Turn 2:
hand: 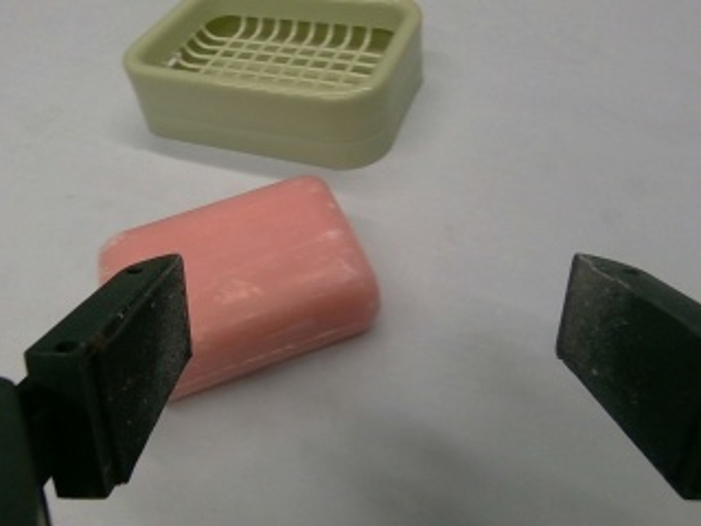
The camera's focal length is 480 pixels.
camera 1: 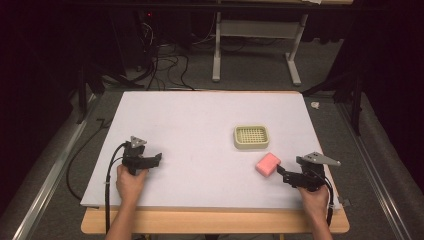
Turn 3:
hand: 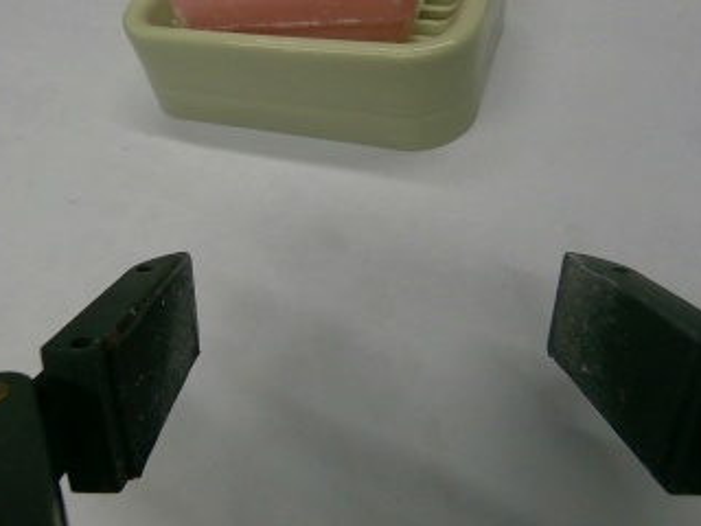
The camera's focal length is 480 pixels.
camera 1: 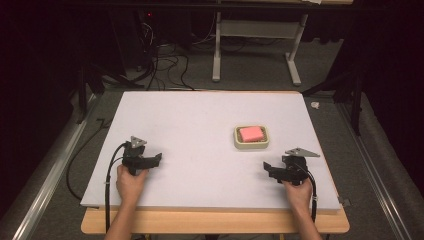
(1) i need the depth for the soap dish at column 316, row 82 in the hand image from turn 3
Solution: 14.2 centimeters
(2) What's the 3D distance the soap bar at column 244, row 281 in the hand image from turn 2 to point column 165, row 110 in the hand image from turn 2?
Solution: 11.6 centimeters
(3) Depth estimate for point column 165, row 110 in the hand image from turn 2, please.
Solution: 20.6 centimeters
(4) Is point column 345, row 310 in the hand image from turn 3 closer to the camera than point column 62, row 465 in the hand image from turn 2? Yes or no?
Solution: no
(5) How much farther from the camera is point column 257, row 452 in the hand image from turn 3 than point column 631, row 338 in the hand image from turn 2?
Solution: 3.0 centimeters
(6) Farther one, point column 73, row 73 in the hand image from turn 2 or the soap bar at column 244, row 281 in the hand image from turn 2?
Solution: point column 73, row 73 in the hand image from turn 2
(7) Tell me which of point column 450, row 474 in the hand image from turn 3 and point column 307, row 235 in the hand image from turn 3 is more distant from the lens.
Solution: point column 307, row 235 in the hand image from turn 3
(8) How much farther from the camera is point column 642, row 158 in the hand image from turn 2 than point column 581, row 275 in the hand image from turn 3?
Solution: 10.2 centimeters
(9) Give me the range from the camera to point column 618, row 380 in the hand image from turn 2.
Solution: 8.2 centimeters
